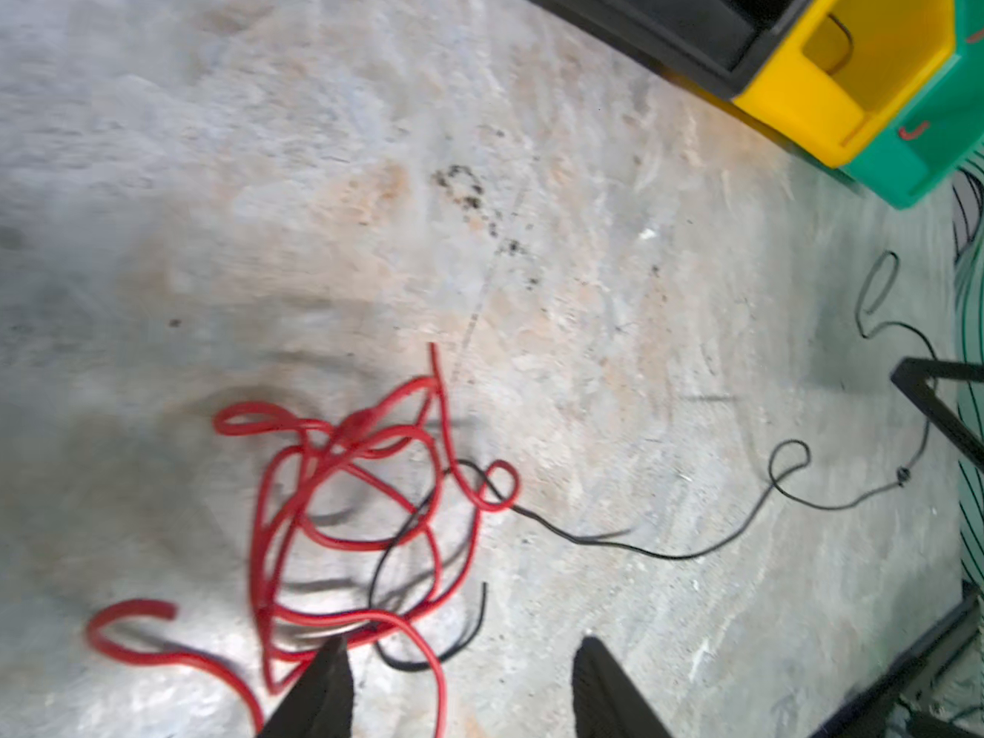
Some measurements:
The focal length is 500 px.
### How much farther forward along the approach axis is the yellow bin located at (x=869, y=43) than the fingertips? Measure in centimeters. Digits only.
26.8

### how much left or right till im lined up with the yellow bin
Measure in centimeters. Digits only. Count right as positive.
+23.6

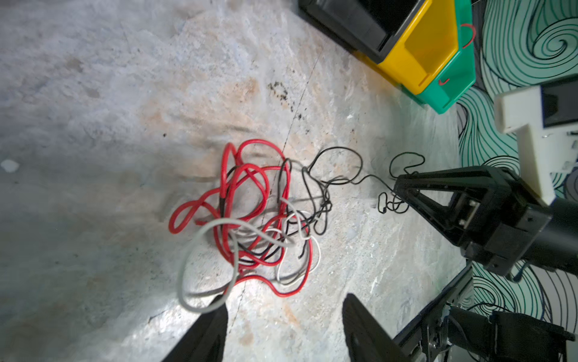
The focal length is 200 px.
### How much farther forward along the approach axis is the yellow bin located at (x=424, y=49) than the fingertips? Measure in centimeters. Digits only.
29.6

### how much left or right till im lined up with the yellow bin
Measure in centimeters. Digits only. Positive means right.
+21.6

